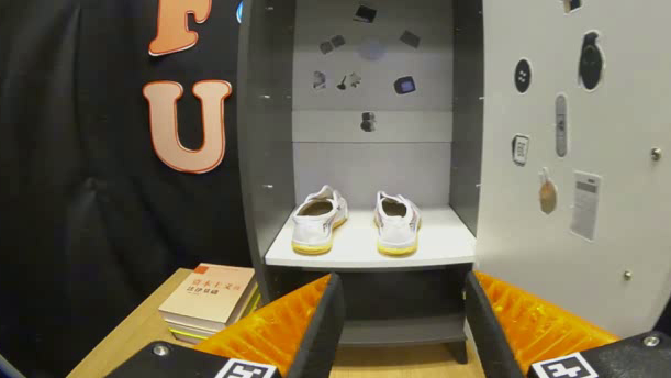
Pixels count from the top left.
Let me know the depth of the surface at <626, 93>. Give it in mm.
176 millimeters

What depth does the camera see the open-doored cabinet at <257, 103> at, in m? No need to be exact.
0.52 meters

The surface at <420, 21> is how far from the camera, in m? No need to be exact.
0.71 meters

